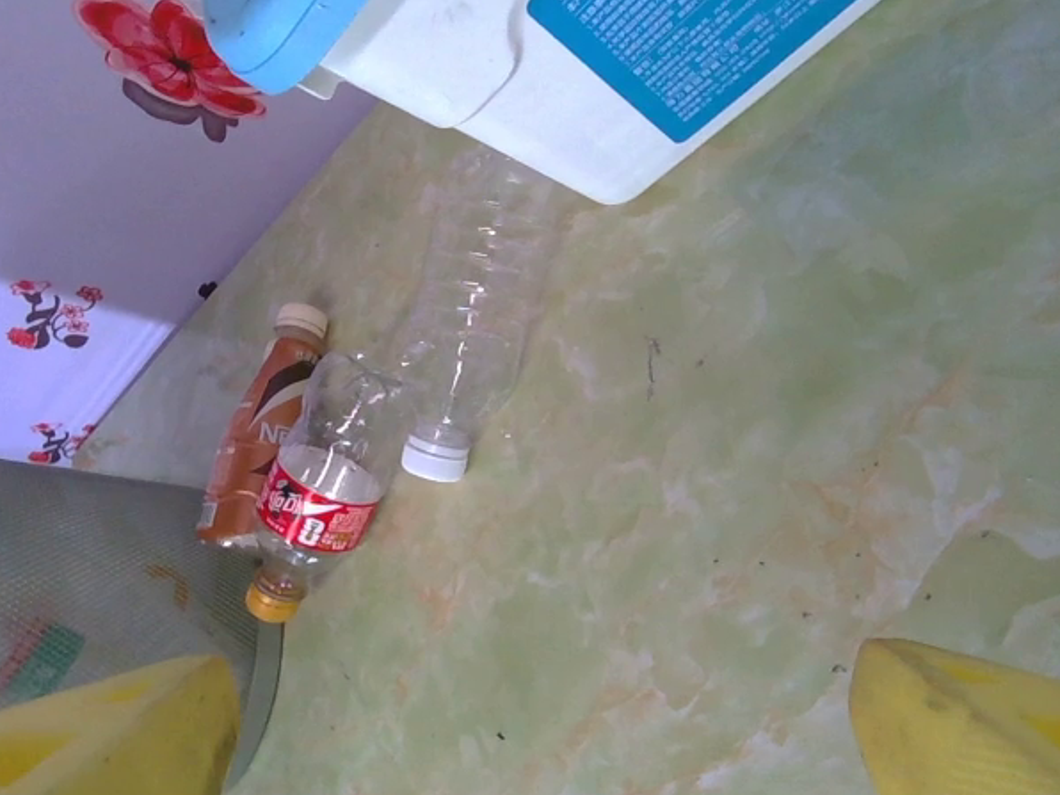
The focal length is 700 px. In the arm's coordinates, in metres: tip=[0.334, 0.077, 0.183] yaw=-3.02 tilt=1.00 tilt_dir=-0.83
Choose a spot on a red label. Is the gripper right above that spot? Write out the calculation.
Red label: pixel (321, 504)
Where the gripper would land: (912, 648)
Offset right in the image ~ -0.254 m
Offset up in the image ~ 0.074 m
Image right, in the arm's axes = (cos(yaw), sin(yaw)) = (cos(-3.02), sin(-3.02)) = (-0.993, -0.121)
Image up, in the arm's axes = (-sin(yaw), cos(yaw)) = (0.121, -0.993)
Move = offset right * image right + offset up * image up = -0.254 * (-0.993, -0.121) + 0.074 * (0.121, -0.993) = (0.261, -0.043) m
New position = tip + move = (0.334, 0.077) + (0.261, -0.043) = (0.595, 0.034) m
Length of the move = sqrt(0.261**2 + (-0.043)**2) = 0.265 m
Lined up (within 0.02 m)? 0.265 >= 0.02, so no
